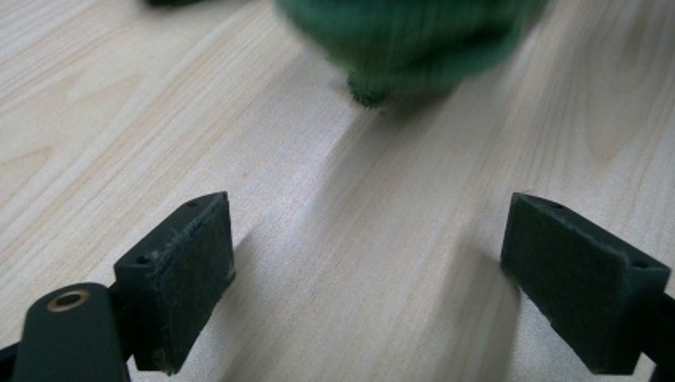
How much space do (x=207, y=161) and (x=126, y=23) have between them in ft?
0.294

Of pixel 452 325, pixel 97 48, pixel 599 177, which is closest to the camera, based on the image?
pixel 452 325

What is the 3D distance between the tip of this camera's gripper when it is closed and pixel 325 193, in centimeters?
1.5

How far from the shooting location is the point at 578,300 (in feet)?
0.207

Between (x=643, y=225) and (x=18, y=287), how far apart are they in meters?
0.191

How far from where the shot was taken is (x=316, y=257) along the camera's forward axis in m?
0.104

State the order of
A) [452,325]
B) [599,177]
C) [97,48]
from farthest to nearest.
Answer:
[97,48], [599,177], [452,325]

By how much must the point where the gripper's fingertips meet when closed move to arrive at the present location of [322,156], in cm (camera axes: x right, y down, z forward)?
(-1.5, -1.9, 0.7)

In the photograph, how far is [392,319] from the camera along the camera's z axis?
3.77 inches

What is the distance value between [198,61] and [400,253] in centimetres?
11.3

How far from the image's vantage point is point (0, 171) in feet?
0.386

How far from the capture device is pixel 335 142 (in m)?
0.124

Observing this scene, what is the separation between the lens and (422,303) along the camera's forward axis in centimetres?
9.8

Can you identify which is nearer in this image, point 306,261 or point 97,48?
point 306,261

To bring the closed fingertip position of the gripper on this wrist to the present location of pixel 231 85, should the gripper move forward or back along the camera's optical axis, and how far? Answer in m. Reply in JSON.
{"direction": "forward", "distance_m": 0.023}

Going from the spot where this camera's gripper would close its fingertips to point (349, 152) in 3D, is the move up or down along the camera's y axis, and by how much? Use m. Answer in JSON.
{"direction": "up", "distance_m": 0.021}

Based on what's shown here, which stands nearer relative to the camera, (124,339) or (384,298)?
(124,339)

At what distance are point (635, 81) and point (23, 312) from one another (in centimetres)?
22.5

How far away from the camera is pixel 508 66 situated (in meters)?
0.142

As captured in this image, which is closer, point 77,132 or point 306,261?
point 306,261

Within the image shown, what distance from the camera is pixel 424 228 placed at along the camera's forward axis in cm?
10.8

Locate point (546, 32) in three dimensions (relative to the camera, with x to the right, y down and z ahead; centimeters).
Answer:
(9.3, -7.0, 15.2)

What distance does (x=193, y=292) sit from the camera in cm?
6.4

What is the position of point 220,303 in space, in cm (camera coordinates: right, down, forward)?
(-3.3, 3.2, 9.8)

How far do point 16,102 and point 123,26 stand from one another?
53mm

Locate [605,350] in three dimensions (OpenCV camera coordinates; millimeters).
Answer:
(45, 27, 58)

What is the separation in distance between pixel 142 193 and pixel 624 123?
17.4 cm
